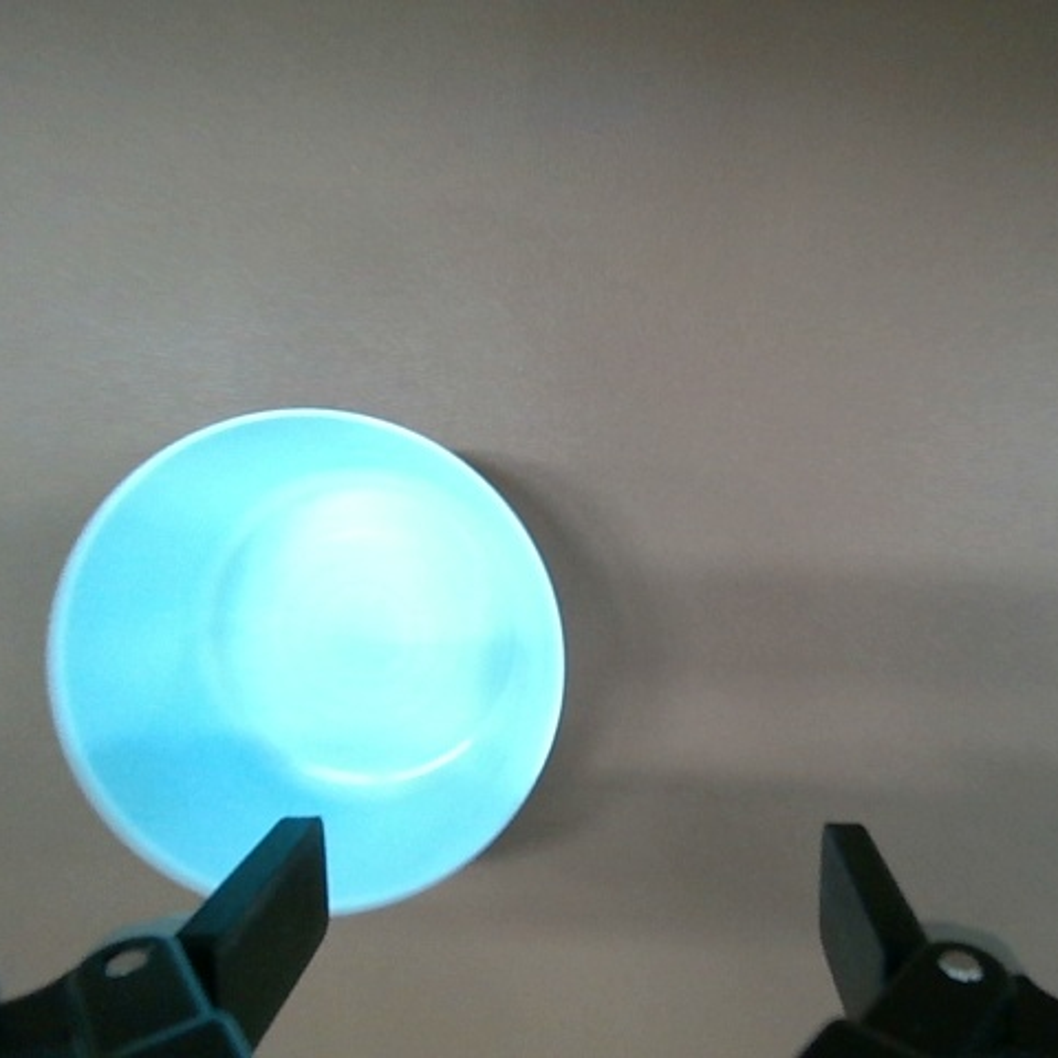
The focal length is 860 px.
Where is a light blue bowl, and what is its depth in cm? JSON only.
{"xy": [307, 616], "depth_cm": 23.7}
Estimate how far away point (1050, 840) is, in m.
0.25
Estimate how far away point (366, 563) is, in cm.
23.6
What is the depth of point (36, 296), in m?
0.24
